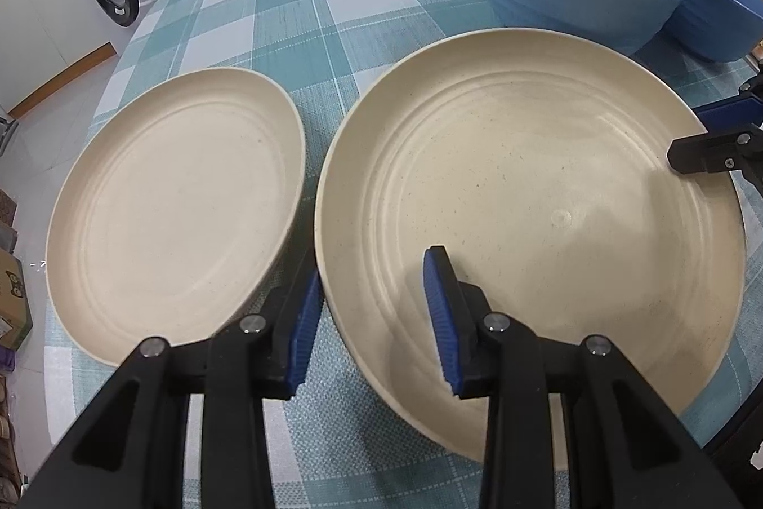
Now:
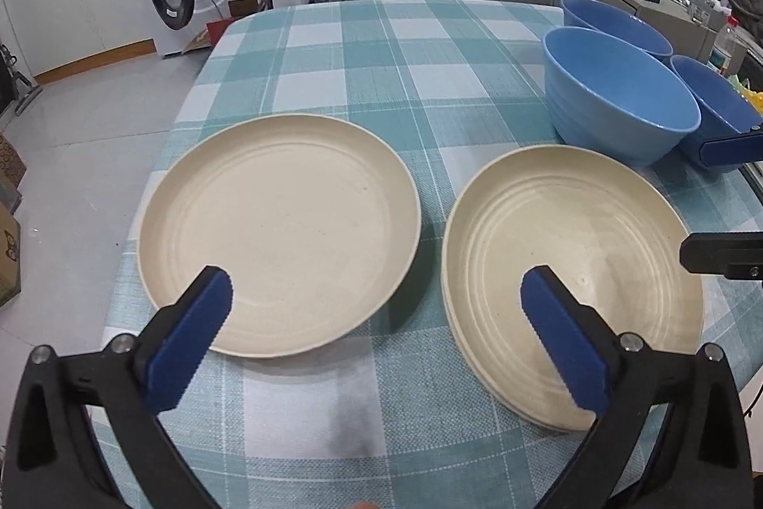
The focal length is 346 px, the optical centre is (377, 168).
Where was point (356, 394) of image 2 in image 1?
hidden
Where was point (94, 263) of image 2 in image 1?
hidden
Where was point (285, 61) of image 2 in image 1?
[196, 23]
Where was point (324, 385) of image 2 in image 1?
hidden
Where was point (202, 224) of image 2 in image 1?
[105, 220]
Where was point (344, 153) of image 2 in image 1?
[238, 104]
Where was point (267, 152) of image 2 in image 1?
[163, 124]
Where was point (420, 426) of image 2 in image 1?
[337, 446]
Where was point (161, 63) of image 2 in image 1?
hidden
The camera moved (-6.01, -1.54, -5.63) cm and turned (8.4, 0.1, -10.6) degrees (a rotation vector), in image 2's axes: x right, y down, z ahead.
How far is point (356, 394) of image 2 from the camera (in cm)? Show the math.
Match in image 1: hidden, so can't triangulate
Depth ~ 15.7 cm
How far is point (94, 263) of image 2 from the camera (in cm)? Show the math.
Match in image 1: hidden, so can't triangulate
Depth ~ 66.8 cm
